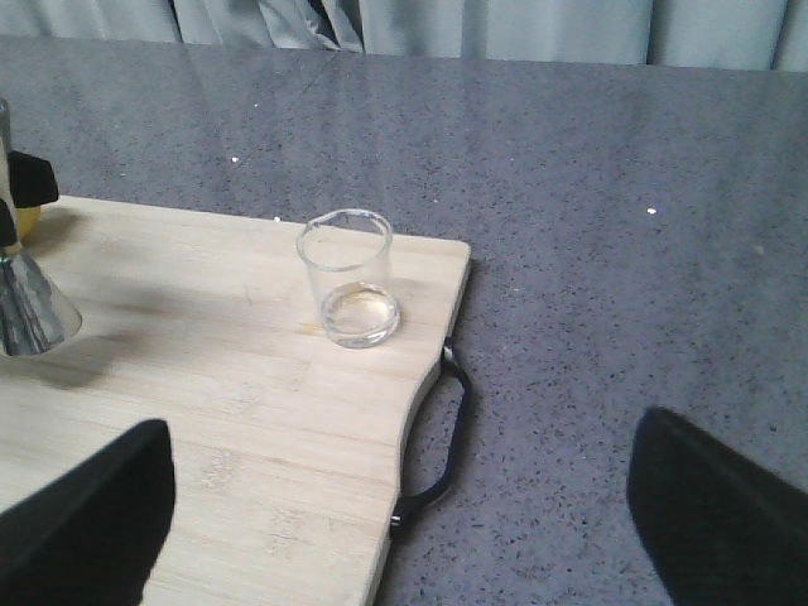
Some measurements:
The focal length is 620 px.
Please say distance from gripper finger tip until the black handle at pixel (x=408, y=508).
It's 165 mm.
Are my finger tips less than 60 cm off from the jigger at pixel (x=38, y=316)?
yes
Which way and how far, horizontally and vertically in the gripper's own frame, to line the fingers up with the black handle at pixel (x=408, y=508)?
Move the gripper 1 mm to the right and 112 mm down.
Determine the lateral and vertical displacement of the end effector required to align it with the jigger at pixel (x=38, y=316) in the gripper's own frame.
To line the gripper up with the jigger at pixel (x=38, y=316) in its own frame, it should move 179 mm to the left and 48 mm down.
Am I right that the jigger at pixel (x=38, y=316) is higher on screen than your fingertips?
Yes.
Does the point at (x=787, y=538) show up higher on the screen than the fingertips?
No.
